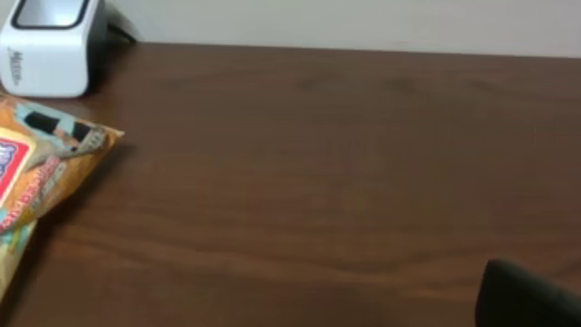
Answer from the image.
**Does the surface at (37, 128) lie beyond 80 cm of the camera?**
no

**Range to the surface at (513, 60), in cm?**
roughly 59.5 cm

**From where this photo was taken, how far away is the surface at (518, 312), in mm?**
roughly 95 mm

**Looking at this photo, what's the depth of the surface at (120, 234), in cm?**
roughly 34.3 cm

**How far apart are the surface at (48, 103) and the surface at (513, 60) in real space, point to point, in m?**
roughly 0.470 m

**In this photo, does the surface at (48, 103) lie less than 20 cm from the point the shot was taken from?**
no

